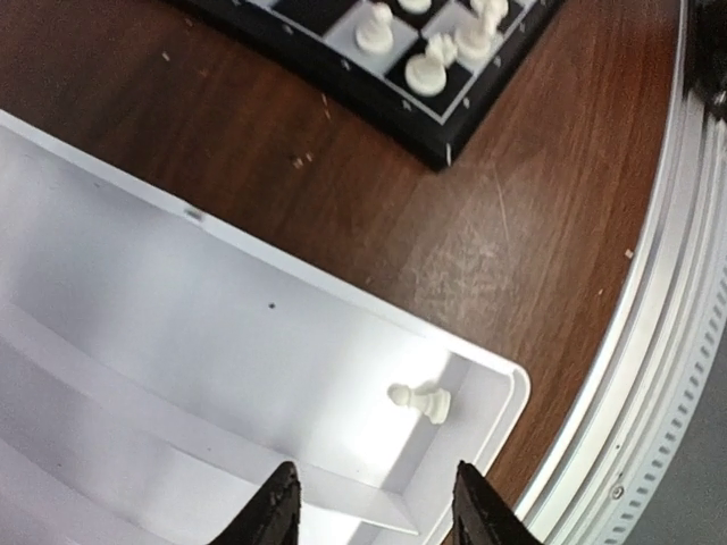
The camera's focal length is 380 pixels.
Question: Is the white pawn @ (433, 403) still farther away than 3 centimetres along the line the tool tip is pointing?
Answer: yes

Question: Does the hand's line of travel pass the white pawn @ (433, 403) at a distance of 2.3 centimetres or less?
Answer: no

Question: to reach the white tray @ (180, 358) do the jaws go right?
Answer: no

Question: Could you estimate how far the board @ (307, 34) is from the fingertips of the gripper? Give it in centimeters.
Answer: 17.1 centimetres

Question: Tell me how much farther the gripper must advance to line up with the white tray @ (180, 358). Give it in centimeters.
Answer: 5.8 centimetres

